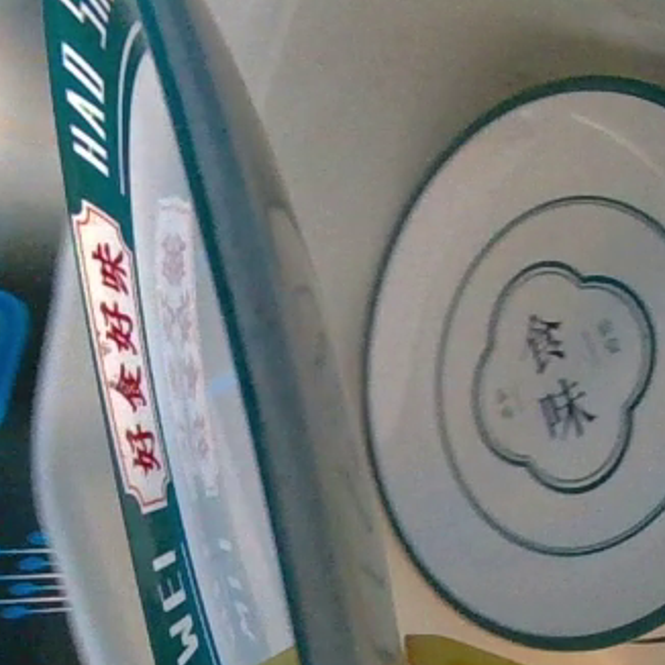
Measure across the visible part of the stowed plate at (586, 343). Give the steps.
Real size ≈ 17.2 cm
Opposite edges: (585, 80), (585, 645)
Size in pixels = 645 - 80 = 565 px
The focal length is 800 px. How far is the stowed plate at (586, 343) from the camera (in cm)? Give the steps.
Distance = focal length × real size / size in pixels = 800 × 17.2 / 565 = 24.4 cm
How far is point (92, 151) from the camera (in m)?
0.161
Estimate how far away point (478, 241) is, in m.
0.297
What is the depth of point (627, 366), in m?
0.243
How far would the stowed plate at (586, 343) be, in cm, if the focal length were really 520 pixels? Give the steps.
Distance = focal length × real size / size in pixels = 520 × 17.2 / 565 = 15.8 cm
